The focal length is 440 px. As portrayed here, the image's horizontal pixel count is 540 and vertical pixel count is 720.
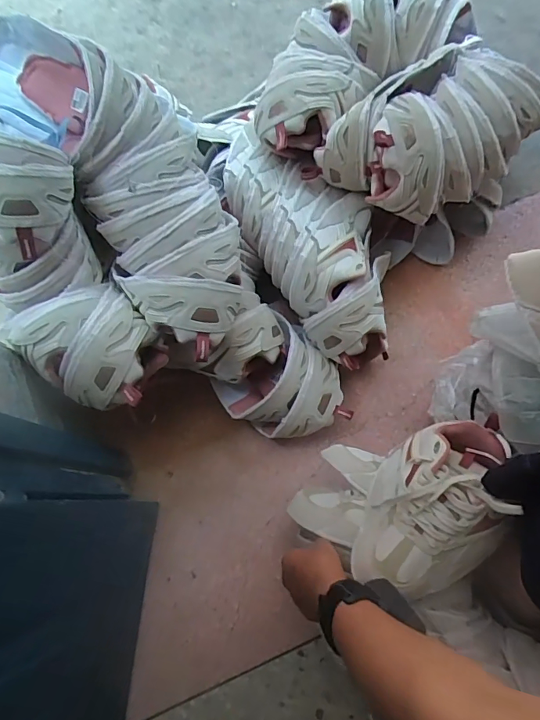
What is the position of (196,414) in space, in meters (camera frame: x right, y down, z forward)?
(-0.122, 0.091, 0.734)

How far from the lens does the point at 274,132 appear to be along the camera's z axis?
65.8 centimetres

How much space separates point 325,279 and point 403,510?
0.313 meters

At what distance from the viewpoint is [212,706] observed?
0.603 meters

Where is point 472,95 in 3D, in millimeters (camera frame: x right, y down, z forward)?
(283, -371, 617)

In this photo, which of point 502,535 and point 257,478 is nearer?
point 502,535

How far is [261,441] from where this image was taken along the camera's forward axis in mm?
712

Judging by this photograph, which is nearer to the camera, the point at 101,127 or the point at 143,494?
the point at 101,127

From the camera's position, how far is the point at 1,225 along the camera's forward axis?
50.2 centimetres

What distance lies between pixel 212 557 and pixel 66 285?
443 mm

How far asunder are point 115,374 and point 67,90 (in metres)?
0.423

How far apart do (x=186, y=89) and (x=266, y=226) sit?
73.8cm

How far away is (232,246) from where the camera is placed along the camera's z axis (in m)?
0.579

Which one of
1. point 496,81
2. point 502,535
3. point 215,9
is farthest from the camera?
point 215,9

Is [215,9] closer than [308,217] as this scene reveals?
No

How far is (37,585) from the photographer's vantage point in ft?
1.201

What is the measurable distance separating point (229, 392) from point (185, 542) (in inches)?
9.34

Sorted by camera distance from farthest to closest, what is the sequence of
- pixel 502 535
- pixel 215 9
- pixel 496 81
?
pixel 215 9 > pixel 496 81 > pixel 502 535

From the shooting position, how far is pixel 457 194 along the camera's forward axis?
658mm

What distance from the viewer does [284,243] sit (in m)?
0.644

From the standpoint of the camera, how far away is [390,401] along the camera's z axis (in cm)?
71.5

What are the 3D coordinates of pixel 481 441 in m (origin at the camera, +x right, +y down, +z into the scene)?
(0.250, 0.096, 0.520)

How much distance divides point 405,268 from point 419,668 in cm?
63.9
